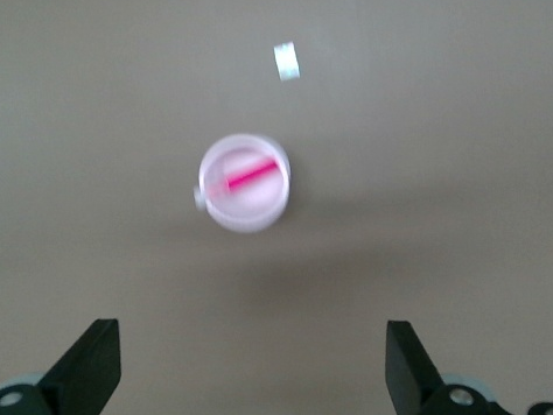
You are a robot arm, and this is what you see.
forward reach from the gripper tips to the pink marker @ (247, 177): 36 centimetres
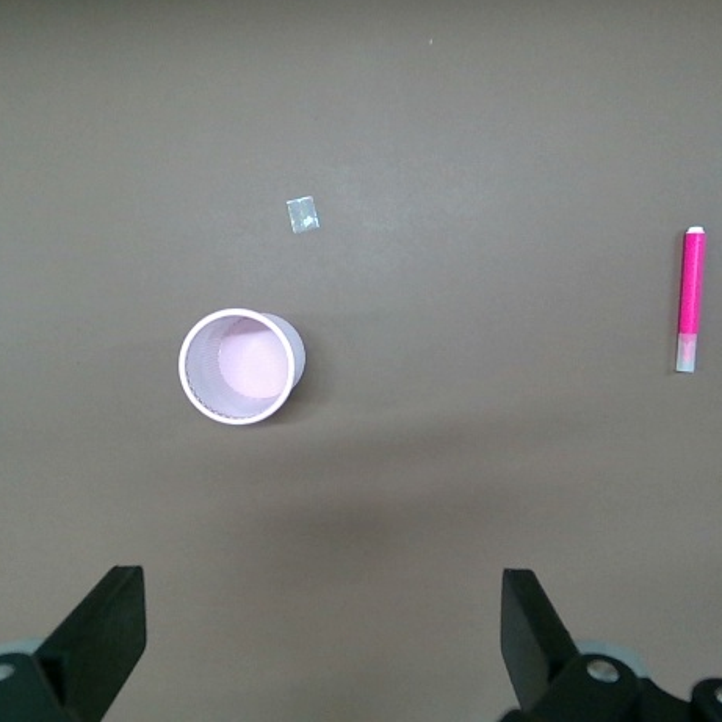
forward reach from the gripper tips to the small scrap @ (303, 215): 39 centimetres
